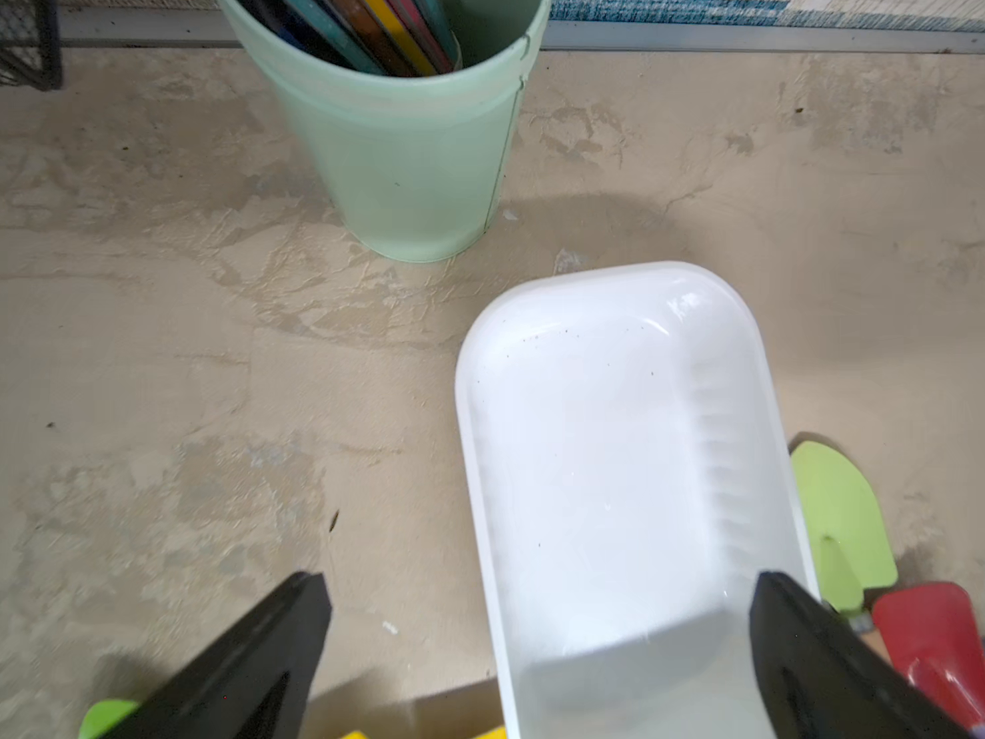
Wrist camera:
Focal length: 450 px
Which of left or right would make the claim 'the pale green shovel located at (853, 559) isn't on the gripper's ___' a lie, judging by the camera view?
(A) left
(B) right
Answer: B
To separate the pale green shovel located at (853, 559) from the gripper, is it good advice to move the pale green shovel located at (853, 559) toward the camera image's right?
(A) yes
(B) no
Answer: A
